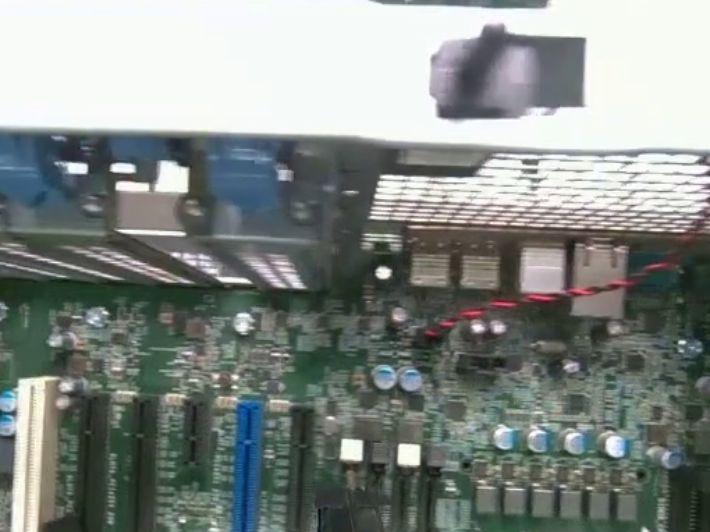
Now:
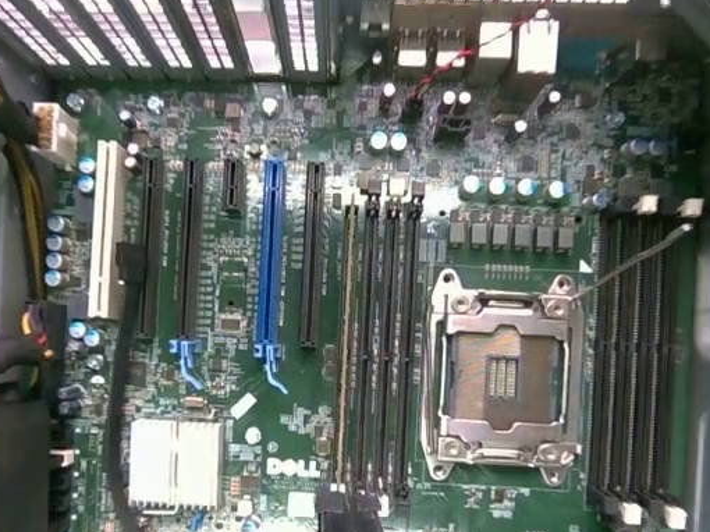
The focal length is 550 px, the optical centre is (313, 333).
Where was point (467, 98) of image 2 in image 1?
[500, 327]
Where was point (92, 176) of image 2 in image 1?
[14, 417]
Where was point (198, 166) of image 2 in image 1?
[150, 408]
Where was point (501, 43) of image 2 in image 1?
[550, 275]
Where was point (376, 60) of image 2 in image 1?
[382, 275]
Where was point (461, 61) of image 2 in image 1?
[494, 285]
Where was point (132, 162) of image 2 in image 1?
[66, 402]
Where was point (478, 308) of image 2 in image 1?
out of view
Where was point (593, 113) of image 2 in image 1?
[662, 338]
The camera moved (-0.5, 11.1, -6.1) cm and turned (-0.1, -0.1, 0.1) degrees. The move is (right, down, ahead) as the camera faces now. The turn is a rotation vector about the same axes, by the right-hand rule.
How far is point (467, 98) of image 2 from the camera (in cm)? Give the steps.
Same point in image 1: (500, 327)
Lens distortion: small
Without the rotation = (500, 327) rotated by (0.1, 0.1, -0.1) degrees = (501, 326)
Disparity in y = 326 - 98 = 228 px
Pixels from centre = 326 - 333 = -7 px
Depth = (focal length · move down - pixels from centre · move ahead) / disparity = (550 · 11.1 - (-7) · (-6.1)) / 228 = (6105 - 42.7) / 228 = 6062.3 / 228 = 26.6 cm
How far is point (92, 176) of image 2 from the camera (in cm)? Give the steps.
Same point in image 1: (14, 417)
Lens distortion: small
Without the rotation = (14, 417) rotated by (0.1, 0.1, -0.1) degrees = (15, 416)
Disparity in y = 416 - 176 = 240 px
Pixels from centre = 416 - 333 = 83 px
Depth = (focal length · move down - pixels from centre · move ahead) / disparity = (550 · 11.1 - 83 · (-6.1)) / 240 = (6105 - (-506.3)) / 240 = 6611.3 / 240 = 27.5 cm
